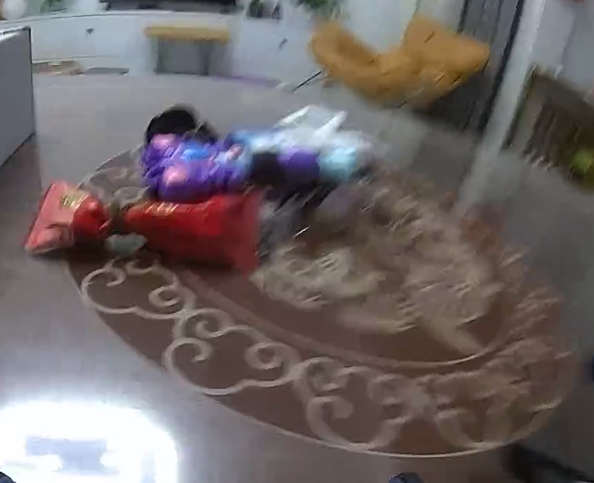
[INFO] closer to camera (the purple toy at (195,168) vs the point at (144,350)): The point at (144,350).
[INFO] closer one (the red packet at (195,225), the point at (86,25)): The red packet at (195,225).
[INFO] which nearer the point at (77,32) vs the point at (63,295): The point at (63,295).
